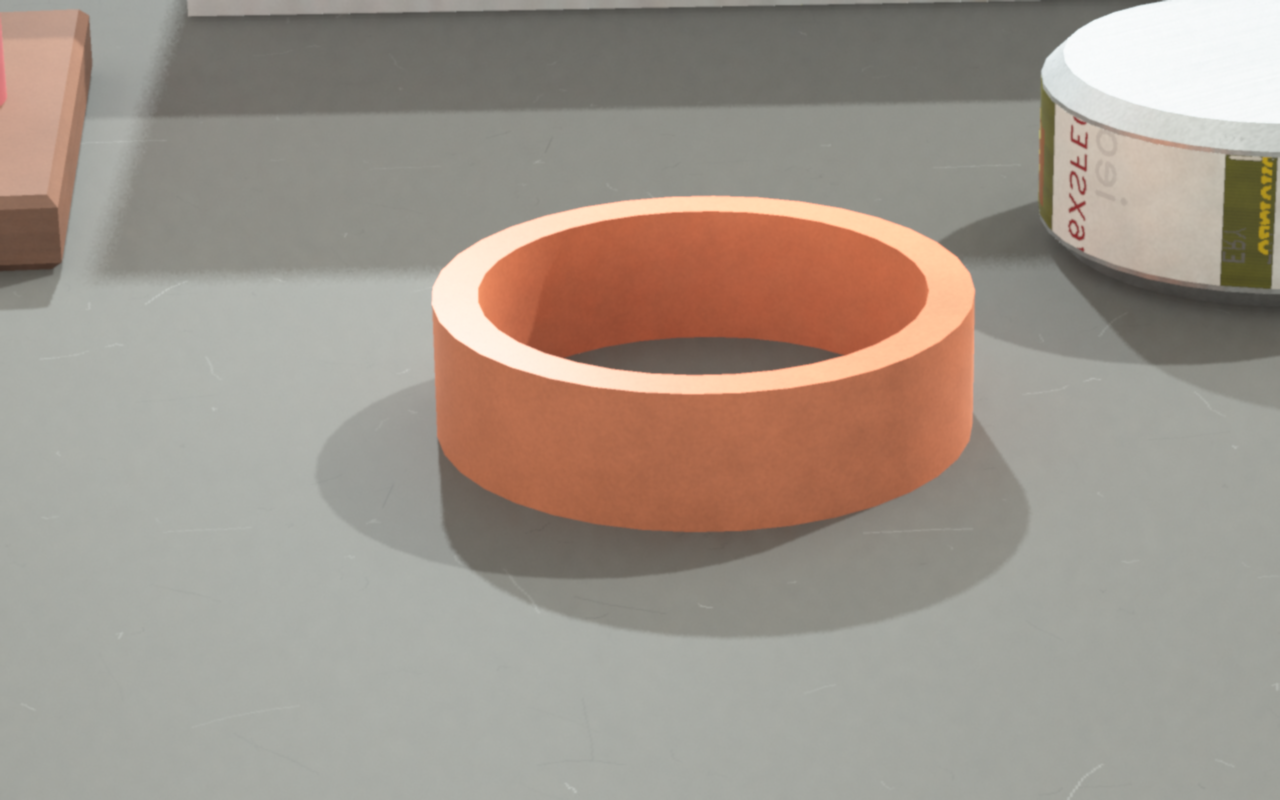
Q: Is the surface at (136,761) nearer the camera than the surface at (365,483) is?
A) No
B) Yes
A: B
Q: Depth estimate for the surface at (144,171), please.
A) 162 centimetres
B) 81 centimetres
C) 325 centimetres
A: B
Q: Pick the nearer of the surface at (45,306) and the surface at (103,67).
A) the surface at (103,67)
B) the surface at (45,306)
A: B
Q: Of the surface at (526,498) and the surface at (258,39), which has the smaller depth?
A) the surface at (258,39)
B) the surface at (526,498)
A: B
